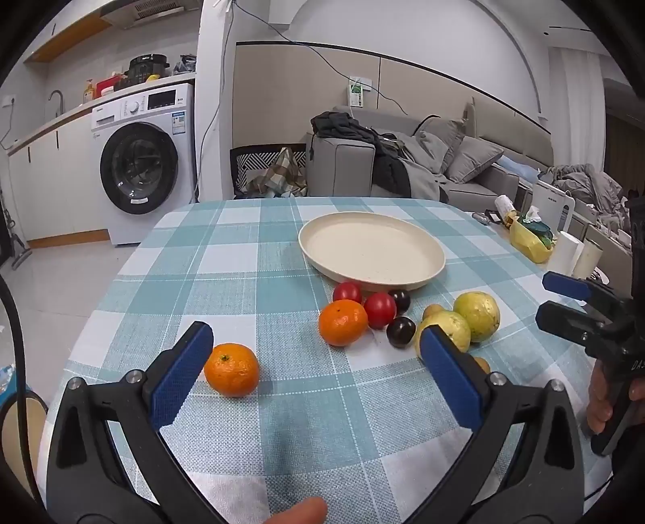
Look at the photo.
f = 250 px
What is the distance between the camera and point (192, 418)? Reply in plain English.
It's roughly 12.9 centimetres from the lens.

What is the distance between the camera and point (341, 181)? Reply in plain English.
It's roughly 101.8 centimetres from the lens.

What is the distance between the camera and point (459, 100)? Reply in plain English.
It's roughly 148.4 centimetres from the lens.

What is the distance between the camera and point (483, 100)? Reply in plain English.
It's roughly 148.6 centimetres from the lens.

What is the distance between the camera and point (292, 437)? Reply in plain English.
It's roughly 12.8 centimetres from the lens.

